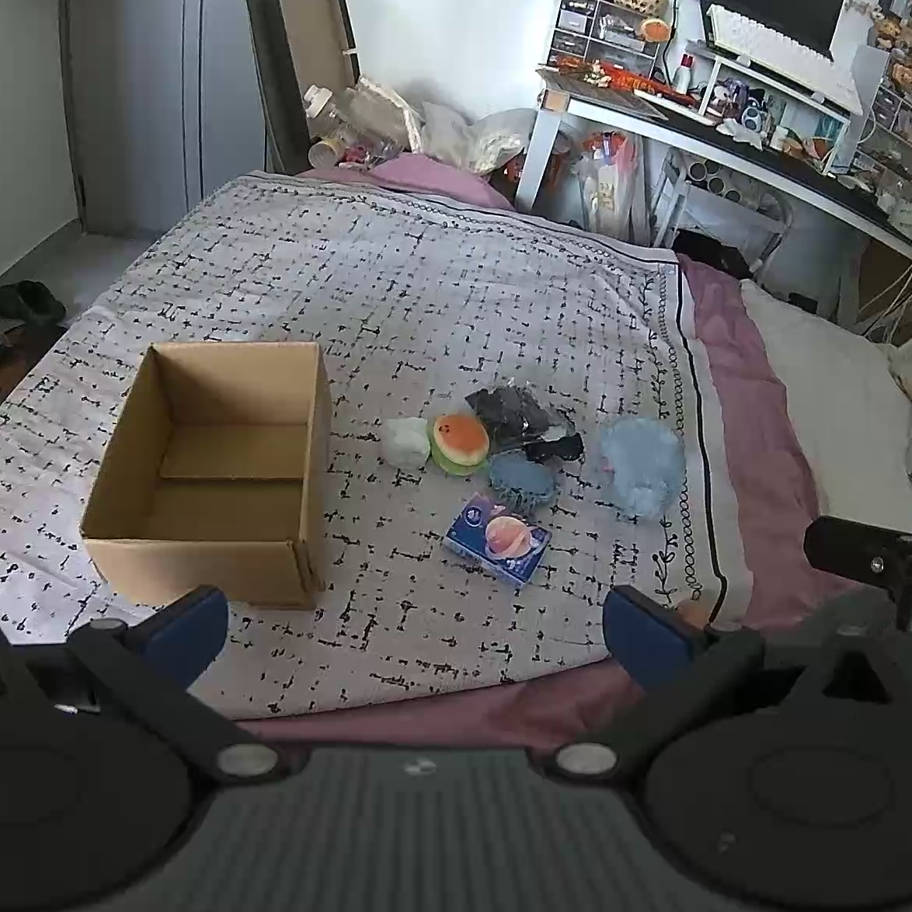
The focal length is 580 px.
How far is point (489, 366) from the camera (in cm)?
59.4
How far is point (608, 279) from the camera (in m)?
0.77
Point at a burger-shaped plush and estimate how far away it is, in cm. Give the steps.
Pixel: (460, 440)
Endpoints: (431, 444), (489, 444)
Apparent size = 489 - 431 = 58 px
True size ~ 4.9 cm
Distance from the camera = focal length * true size / apparent size = 580 * 4.9 / 58 = 49.0 cm
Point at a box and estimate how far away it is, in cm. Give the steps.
Pixel: (507, 545)
Endpoints: (458, 516), (539, 563)
Apparent size = sqrt((539 - 458)**2 + (563 - 516)**2) = 94 px
True size ~ 7.0 cm
Distance from the camera = focal length * true size / apparent size = 580 * 7.0 / 94 = 43.2 cm
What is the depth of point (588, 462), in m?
0.53
